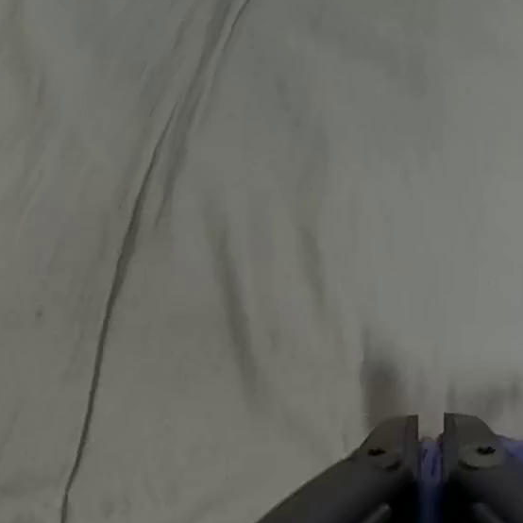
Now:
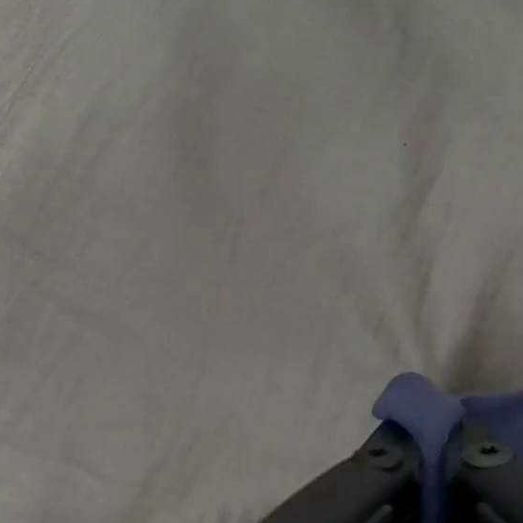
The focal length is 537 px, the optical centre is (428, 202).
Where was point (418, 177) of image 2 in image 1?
[33, 158]
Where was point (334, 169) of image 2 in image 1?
[0, 160]
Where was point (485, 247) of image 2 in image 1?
[52, 185]
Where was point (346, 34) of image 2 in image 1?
[21, 95]
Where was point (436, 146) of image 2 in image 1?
[44, 143]
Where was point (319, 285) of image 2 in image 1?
out of view
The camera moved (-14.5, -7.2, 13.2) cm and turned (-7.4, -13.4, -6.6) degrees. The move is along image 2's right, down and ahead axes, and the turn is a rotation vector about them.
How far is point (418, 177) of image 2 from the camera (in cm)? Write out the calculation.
In image 1: (33, 158)
Lens distortion: too large to triangulate
Depth: about 14.5 cm
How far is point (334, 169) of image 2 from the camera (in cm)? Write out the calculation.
In image 1: (0, 160)
Lens distortion: too large to triangulate
Depth: about 14.7 cm
